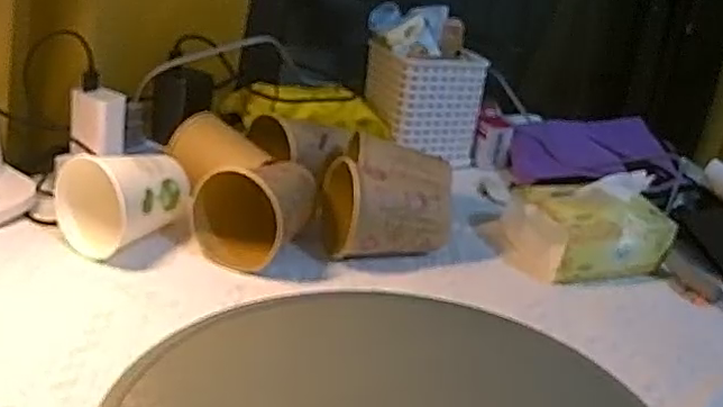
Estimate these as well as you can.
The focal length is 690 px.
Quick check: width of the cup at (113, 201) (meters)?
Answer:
0.063m
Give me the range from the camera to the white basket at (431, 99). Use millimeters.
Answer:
665mm
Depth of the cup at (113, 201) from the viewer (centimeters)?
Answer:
45.2cm
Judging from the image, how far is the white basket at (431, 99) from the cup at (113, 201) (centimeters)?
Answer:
34.4cm
